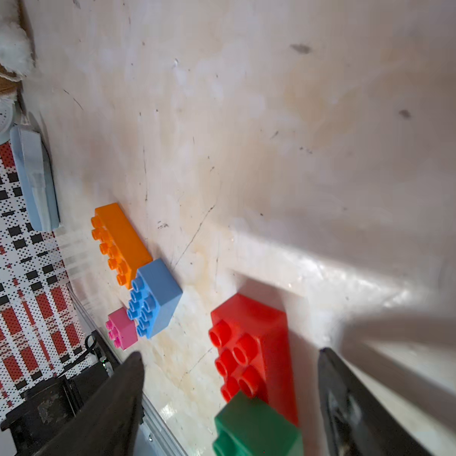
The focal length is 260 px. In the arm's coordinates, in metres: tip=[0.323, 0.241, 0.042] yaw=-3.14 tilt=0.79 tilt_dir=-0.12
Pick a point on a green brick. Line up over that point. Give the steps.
Green brick: at (254, 429)
Going straight down, the gripper lands at: (258, 341)
Error right in the picture ≈ 0.010 m
Error up in the picture ≈ -0.028 m
Picture right, in the arm's axes = (cos(yaw), sin(yaw)) = (cos(-3.14), sin(-3.14)) = (-1.000, -0.002)
Picture up, in the arm's axes = (-sin(yaw), cos(yaw)) = (0.002, -1.000)
Move = error right * picture right + error up * picture up = 0.010 * (-1.000, -0.002) + (-0.028) * (0.002, -1.000) = (-0.010, 0.028) m
Target = tip + move = (0.323, 0.241) + (-0.010, 0.028) = (0.313, 0.269) m
Distance to move = sqrt((-0.010)^2 + 0.028^2) = 0.030 m
Lined up before the move (within 0.02 m)? 0.030 >= 0.02, so no
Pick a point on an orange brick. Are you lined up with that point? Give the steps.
Orange brick: at (122, 244)
Going straight down, the gripper lands at: (258, 341)
Error right in the picture ≈ -0.141 m
Error up in the picture ≈ -0.009 m, ignoring height (the point only appears above the landing spot because of the viewpoint)
Picture right, in the arm's axes = (cos(yaw), sin(yaw)) = (cos(-3.14), sin(-3.14)) = (-1.000, -0.002)
Picture up, in the arm's axes = (-sin(yaw), cos(yaw)) = (0.002, -1.000)
Move = error right * picture right + error up * picture up = -0.141 * (-1.000, -0.002) + (-0.009) * (0.002, -1.000) = (0.141, 0.009) m
Target = tip + move = (0.323, 0.241) + (0.141, 0.009) = (0.464, 0.250) m
Distance to move = sqrt(0.141^2 + 0.009^2) = 0.141 m
Lined up (within 0.02 m)? 0.141 >= 0.02, so no
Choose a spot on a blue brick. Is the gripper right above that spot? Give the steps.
Blue brick: at (155, 288)
Going straight down, the gripper lands at: (258, 341)
Error right in the picture ≈ -0.093 m
Error up in the picture ≈ -0.025 m, ignoring height (the point only appears above the landing spot because of the viewpoint)
Picture right, in the arm's axes = (cos(yaw), sin(yaw)) = (cos(-3.14), sin(-3.14)) = (-1.000, -0.002)
Picture up, in the arm's axes = (-sin(yaw), cos(yaw)) = (0.002, -1.000)
Move = error right * picture right + error up * picture up = -0.093 * (-1.000, -0.002) + (-0.025) * (0.002, -1.000) = (0.093, 0.025) m
Target = tip + move = (0.323, 0.241) + (0.093, 0.025) = (0.416, 0.266) m
Distance to move = sqrt(0.093^2 + 0.025^2) = 0.096 m
Lined up (within 0.02 m)? 0.096 >= 0.02, so no
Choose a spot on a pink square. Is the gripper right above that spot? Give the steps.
Pink square: at (122, 328)
Going straight down, the gripper lands at: (258, 341)
Error right in the picture ≈ -0.200 m
Error up in the picture ≈ -0.133 m, ignoring height (the point only appears above the landing spot because of the viewpoint)
Picture right, in the arm's axes = (cos(yaw), sin(yaw)) = (cos(-3.14), sin(-3.14)) = (-1.000, -0.002)
Picture up, in the arm's axes = (-sin(yaw), cos(yaw)) = (0.002, -1.000)
Move = error right * picture right + error up * picture up = -0.200 * (-1.000, -0.002) + (-0.133) * (0.002, -1.000) = (0.200, 0.133) m
Target = tip + move = (0.323, 0.241) + (0.200, 0.133) = (0.523, 0.374) m
Distance to move = sqrt(0.200^2 + 0.133^2) = 0.240 m
Lined up (within 0.02 m)? 0.240 >= 0.02, so no
